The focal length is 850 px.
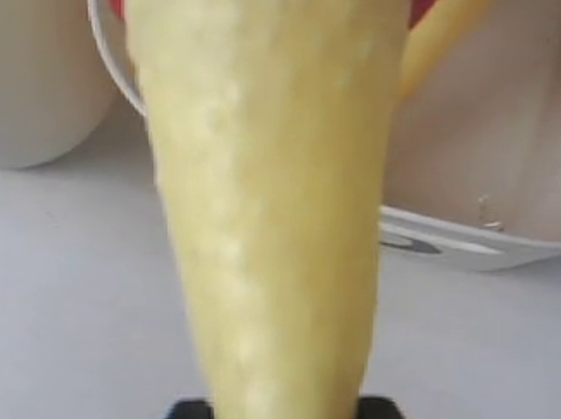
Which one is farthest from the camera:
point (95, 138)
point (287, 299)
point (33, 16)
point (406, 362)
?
point (95, 138)

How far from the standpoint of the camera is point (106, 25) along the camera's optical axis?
23.4cm

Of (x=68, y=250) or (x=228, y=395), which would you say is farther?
(x=68, y=250)

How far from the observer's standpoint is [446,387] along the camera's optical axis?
13.48 inches

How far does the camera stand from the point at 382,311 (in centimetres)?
35.1

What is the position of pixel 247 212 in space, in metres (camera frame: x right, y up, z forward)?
(-0.004, 0.000, 0.101)

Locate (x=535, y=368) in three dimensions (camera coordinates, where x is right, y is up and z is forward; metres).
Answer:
(0.103, -0.064, 0.341)

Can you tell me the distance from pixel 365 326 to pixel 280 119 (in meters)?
0.03

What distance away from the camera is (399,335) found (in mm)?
348

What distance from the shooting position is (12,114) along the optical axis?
11.50 inches

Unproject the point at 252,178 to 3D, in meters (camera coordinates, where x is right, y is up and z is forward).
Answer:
(-0.003, 0.004, 0.101)

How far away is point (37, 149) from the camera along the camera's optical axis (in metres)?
0.34

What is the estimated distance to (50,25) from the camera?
0.27 metres

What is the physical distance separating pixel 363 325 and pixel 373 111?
2.7 centimetres

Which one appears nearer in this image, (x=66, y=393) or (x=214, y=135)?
(x=214, y=135)

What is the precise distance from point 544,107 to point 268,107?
0.28 meters

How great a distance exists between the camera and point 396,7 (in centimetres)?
10.9

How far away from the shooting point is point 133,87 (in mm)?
231

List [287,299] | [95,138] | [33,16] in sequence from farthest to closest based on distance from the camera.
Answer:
1. [95,138]
2. [33,16]
3. [287,299]

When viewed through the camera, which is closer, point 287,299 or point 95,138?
point 287,299

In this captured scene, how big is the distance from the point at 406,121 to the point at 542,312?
3.81 inches

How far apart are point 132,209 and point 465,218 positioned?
14.1 cm

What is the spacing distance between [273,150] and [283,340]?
0.074 feet
